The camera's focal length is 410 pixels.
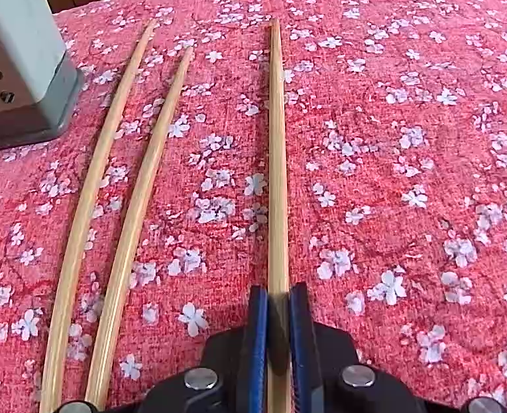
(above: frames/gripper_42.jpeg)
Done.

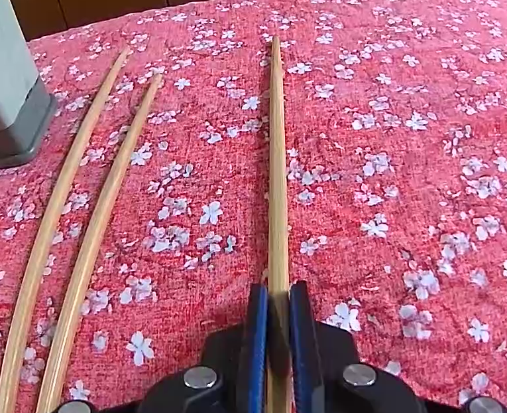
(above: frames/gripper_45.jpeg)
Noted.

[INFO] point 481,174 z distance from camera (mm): 154
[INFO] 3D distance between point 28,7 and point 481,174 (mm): 1476
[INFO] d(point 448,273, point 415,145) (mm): 64
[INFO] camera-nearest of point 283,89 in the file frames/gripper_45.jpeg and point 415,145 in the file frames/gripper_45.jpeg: point 415,145 in the file frames/gripper_45.jpeg
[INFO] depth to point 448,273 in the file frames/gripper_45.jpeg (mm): 126
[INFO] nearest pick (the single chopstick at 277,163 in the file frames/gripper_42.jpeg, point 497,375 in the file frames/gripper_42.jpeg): point 497,375 in the file frames/gripper_42.jpeg
